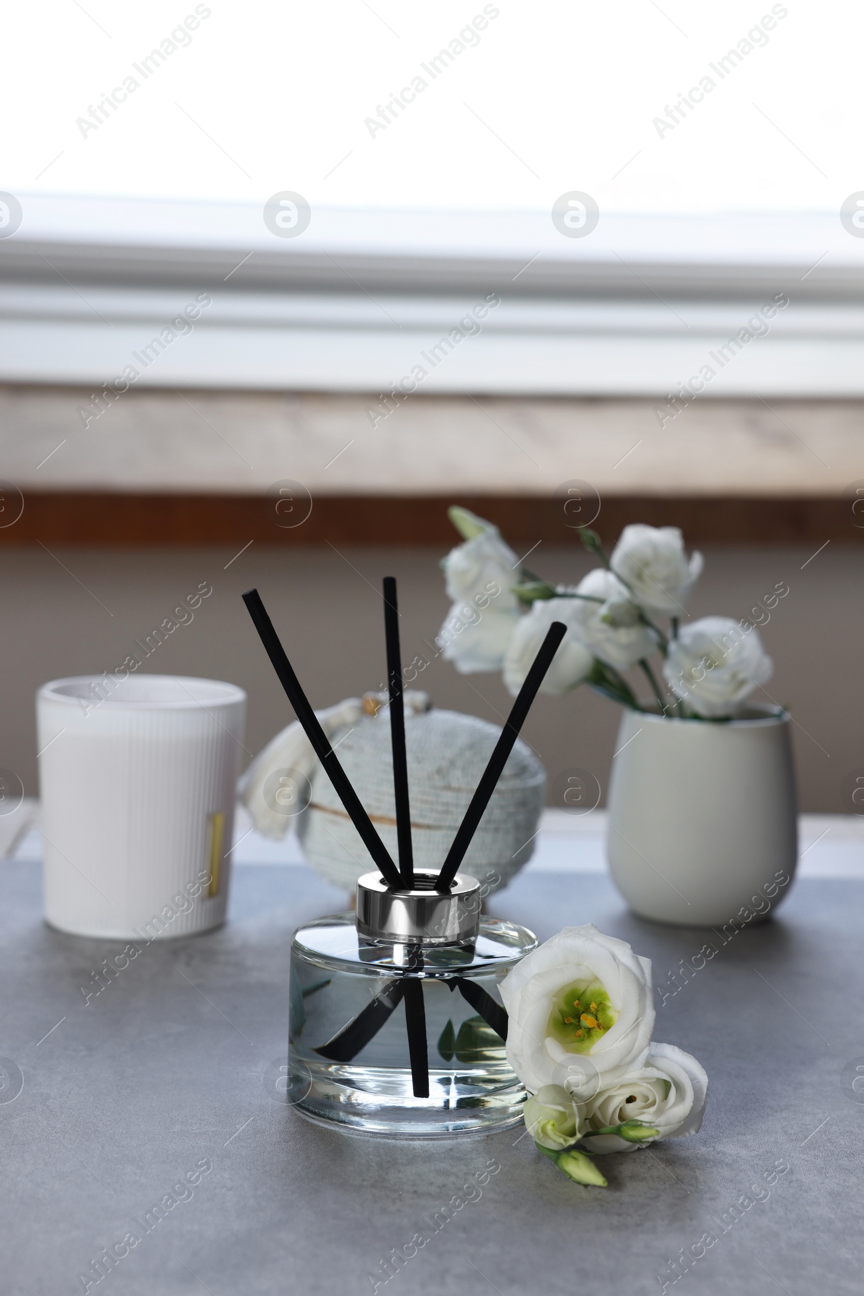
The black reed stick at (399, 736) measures 4mm across.
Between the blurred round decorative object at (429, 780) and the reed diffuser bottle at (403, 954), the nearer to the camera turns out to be the reed diffuser bottle.
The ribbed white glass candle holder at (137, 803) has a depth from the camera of 729mm.
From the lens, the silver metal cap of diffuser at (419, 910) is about 579mm away.
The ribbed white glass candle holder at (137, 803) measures 74mm across.
